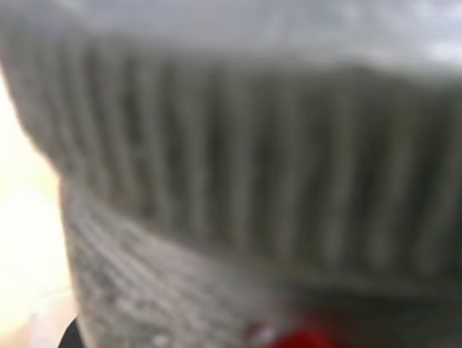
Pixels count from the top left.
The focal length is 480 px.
Operator: From the viewpoint of this shot, is the spot at pixel (436, 346) under 1.5 in away?
Robot: Nope.
Operator: I want to know how far the spot at pixel (309, 319) is from the camera. Reply in plain English.
Robot: The distance from the camera to the spot at pixel (309, 319) is 3.3 in.
Operator: distance between the spot at pixel (416, 47) and the spot at pixel (434, 339)? Reply in plain English.
Robot: The spot at pixel (434, 339) lies at a distance from the spot at pixel (416, 47) of about 2.6 in.
Operator: How far back from the lens is the spot at pixel (416, 47)? Reply in plain English.
Robot: From the look of it, the spot at pixel (416, 47) is 4.3 in from the camera.
Operator: depth from camera for the spot at pixel (361, 347)
Reply in plain English.
Robot: The range from the camera to the spot at pixel (361, 347) is 2.9 in.
Operator: The spot at pixel (436, 346) from the spot at pixel (244, 313), distance? Reply in plain English.
Robot: The real-world distance between the spot at pixel (436, 346) and the spot at pixel (244, 313) is approximately 1.3 in.
Operator: What's the distance to the spot at pixel (244, 313) from the camera position? Reply in plain English.
Robot: The estimated depth of the spot at pixel (244, 313) from the camera is 3.5 in.
